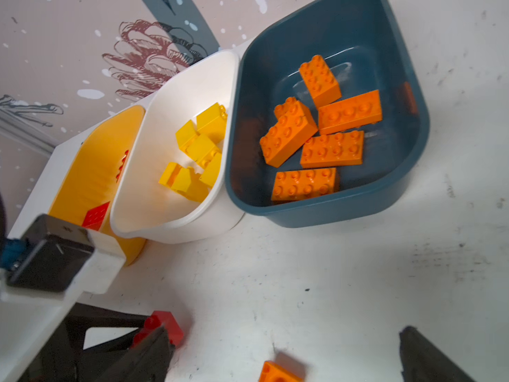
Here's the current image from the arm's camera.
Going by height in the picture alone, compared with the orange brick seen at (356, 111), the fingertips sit lower.
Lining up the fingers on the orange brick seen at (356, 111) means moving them 2.9 in right and 2.4 in up.
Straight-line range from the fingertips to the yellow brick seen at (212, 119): 11.6 in.
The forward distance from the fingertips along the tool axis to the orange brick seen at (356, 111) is 7.9 in.
